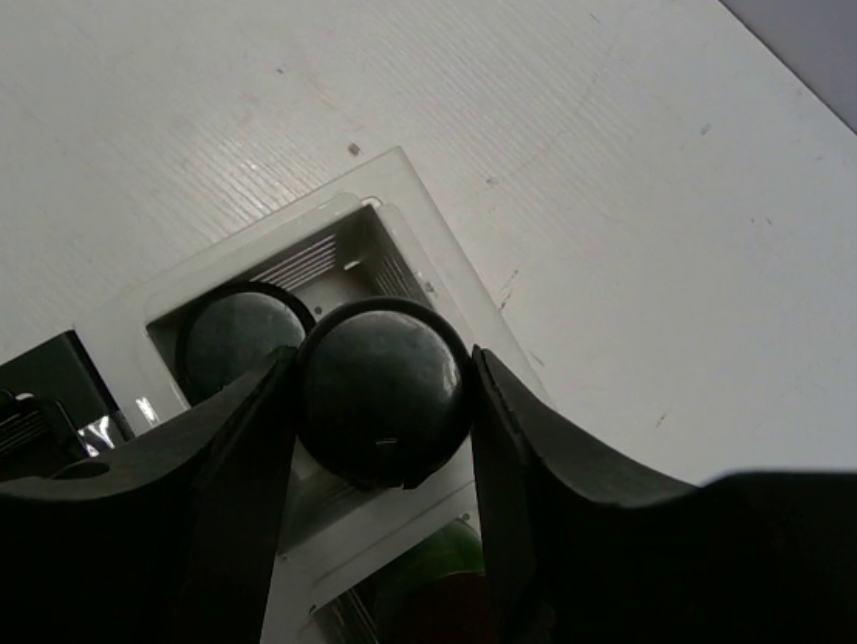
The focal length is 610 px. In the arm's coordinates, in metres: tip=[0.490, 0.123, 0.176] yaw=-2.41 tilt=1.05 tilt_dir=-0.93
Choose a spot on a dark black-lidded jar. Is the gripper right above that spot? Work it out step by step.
Dark black-lidded jar: at (379, 384)
Going straight down, the gripper lands at: (384, 362)
Error right in the image: about -0.003 m
Error up in the image: about -0.005 m
Image right, in the arm's axes = (cos(yaw), sin(yaw)) = (cos(-2.41), sin(-2.41)) = (-0.744, -0.668)
Image up, in the arm's axes = (-sin(yaw), cos(yaw)) = (0.668, -0.744)
Move = error right * image right + error up * image up = -0.003 * (-0.744, -0.668) + (-0.005) * (0.668, -0.744) = (-0.001, 0.006) m
Target = tip + move = (0.490, 0.123) + (-0.001, 0.006) = (0.489, 0.129) m
Length of the move = sqrt((-0.001)^2 + 0.006^2) = 0.006 m
Lined up (within 0.02 m)? 0.006 < 0.02, so yes
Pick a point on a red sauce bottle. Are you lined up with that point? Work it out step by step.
Red sauce bottle: at (441, 595)
Going straight down, the gripper lands at: (384, 362)
Error right in the image: about 0.022 m
Error up in the image: about -0.068 m
Image right, in the arm's axes = (cos(yaw), sin(yaw)) = (cos(-2.41), sin(-2.41)) = (-0.744, -0.668)
Image up, in the arm's axes = (-sin(yaw), cos(yaw)) = (0.668, -0.744)
Move = error right * image right + error up * image up = 0.022 * (-0.744, -0.668) + (-0.068) * (0.668, -0.744) = (-0.062, 0.036) m
Target = tip + move = (0.490, 0.123) + (-0.062, 0.036) = (0.428, 0.159) m
Length of the move = sqrt((-0.062)^2 + 0.036^2) = 0.072 m
Lined up (within 0.02 m)? 0.072 >= 0.02, so no
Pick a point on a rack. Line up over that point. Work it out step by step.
Rack: at (395, 217)
Going straight down, the gripper lands at: (384, 362)
Error right in the image: about 0.005 m
Error up in the image: about 0.044 m
Image right, in the arm's axes = (cos(yaw), sin(yaw)) = (cos(-2.41), sin(-2.41)) = (-0.744, -0.668)
Image up, in the arm's axes = (-sin(yaw), cos(yaw)) = (0.668, -0.744)
Move = error right * image right + error up * image up = 0.005 * (-0.744, -0.668) + 0.044 * (0.668, -0.744) = (0.026, -0.036) m
Target = tip + move = (0.490, 0.123) + (0.026, -0.036) = (0.516, 0.087) m
Length of the move = sqrt(0.026^2 + (-0.036)^2) = 0.044 m
Lined up before the move (within 0.02 m)? 0.044 >= 0.02, so no
